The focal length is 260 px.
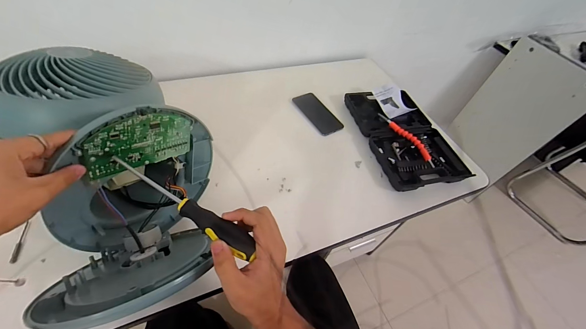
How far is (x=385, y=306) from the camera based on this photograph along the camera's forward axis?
1099mm

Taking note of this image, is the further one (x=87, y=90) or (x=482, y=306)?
(x=482, y=306)

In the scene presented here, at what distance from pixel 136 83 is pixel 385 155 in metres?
0.55

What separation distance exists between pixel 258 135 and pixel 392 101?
40.2 centimetres

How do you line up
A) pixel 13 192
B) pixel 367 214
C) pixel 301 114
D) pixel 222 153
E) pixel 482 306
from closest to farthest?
pixel 13 192, pixel 367 214, pixel 222 153, pixel 301 114, pixel 482 306

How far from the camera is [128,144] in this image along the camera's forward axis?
35.4cm

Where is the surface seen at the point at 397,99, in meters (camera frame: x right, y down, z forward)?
(0.302, -0.188, 0.757)

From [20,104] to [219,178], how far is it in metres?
0.32

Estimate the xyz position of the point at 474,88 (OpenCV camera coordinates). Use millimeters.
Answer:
(864, -364, 1245)

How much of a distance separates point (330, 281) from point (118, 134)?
0.62m

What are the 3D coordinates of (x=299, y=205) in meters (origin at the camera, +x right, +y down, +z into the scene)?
(0.014, 0.087, 0.560)

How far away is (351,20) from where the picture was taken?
894mm

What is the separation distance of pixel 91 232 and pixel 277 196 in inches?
12.63

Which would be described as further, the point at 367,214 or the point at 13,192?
the point at 367,214

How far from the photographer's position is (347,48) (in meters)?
0.90

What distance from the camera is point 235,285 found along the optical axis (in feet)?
0.90

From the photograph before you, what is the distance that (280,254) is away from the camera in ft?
1.03

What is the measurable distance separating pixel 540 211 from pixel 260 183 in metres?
1.90

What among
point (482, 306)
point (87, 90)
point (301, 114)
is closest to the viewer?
point (87, 90)

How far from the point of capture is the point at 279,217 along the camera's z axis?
0.54 meters

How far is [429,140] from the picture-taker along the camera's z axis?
0.70m

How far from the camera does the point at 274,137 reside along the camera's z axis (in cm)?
67.1

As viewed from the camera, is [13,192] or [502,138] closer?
[13,192]
